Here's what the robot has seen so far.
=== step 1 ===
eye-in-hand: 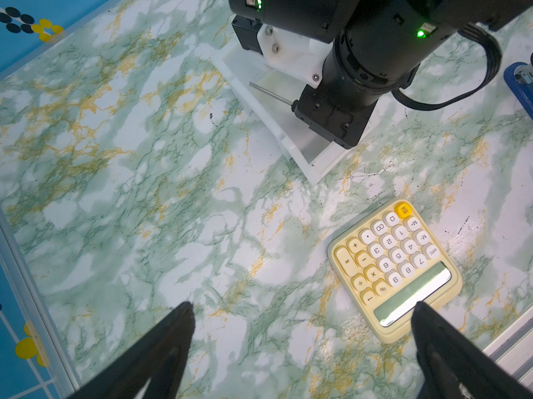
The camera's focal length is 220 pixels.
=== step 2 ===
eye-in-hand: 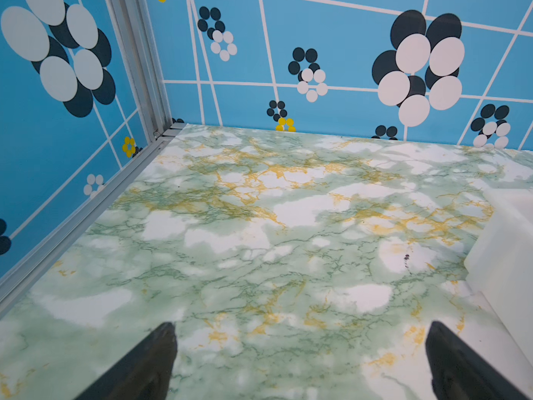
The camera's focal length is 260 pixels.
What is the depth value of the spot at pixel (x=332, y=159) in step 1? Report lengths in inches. about 10.8 inches
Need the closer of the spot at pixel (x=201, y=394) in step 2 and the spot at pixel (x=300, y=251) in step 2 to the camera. the spot at pixel (x=201, y=394) in step 2
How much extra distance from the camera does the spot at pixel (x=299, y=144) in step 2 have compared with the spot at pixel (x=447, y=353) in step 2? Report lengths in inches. about 13.6 inches
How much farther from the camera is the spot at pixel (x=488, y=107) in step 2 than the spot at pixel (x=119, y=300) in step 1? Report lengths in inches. 2.6 inches
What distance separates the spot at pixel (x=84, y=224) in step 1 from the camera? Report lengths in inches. about 14.4 inches
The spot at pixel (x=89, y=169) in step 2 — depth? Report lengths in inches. about 14.8 inches
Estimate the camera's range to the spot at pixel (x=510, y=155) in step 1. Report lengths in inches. about 10.3 inches
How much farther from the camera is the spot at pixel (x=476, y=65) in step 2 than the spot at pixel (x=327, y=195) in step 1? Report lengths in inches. 3.0 inches
